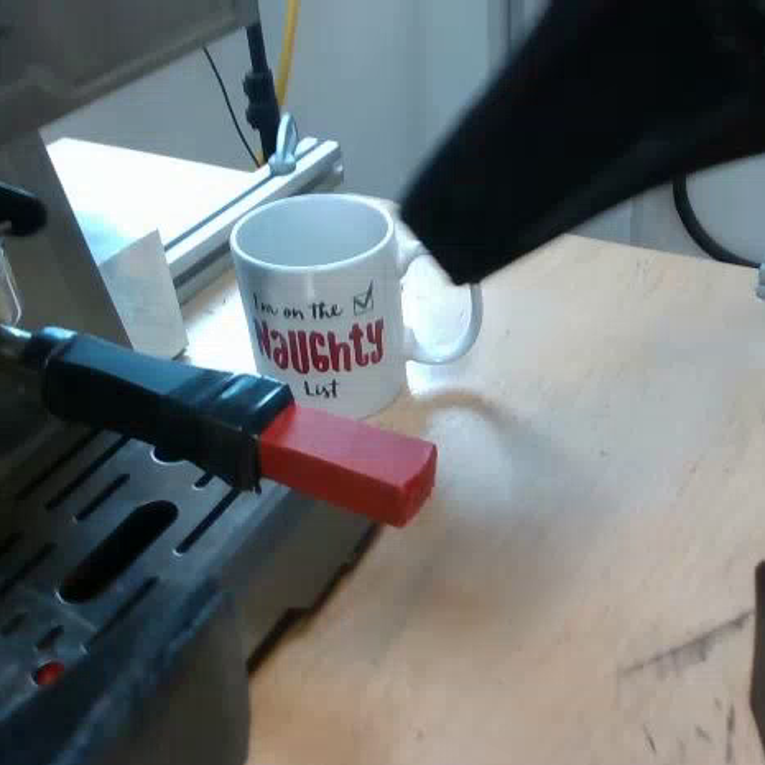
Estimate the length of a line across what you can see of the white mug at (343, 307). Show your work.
Physical size ~ 10.9 cm
Endpoints: (241, 220), (405, 360)
Size in the image = sqrt((405 - 241)**2 + (360 - 220)**2) = 216 px
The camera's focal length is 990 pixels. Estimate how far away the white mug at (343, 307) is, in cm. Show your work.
Depth = focal length * physical size / size in the image = 990 * 10.9 / 216 = 50.0 cm
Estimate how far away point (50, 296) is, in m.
0.419
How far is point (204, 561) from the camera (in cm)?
36.7
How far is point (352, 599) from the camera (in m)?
0.426
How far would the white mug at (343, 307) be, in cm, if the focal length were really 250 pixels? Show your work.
Depth = focal length * physical size / size in the image = 250 * 10.9 / 216 = 12.6 cm
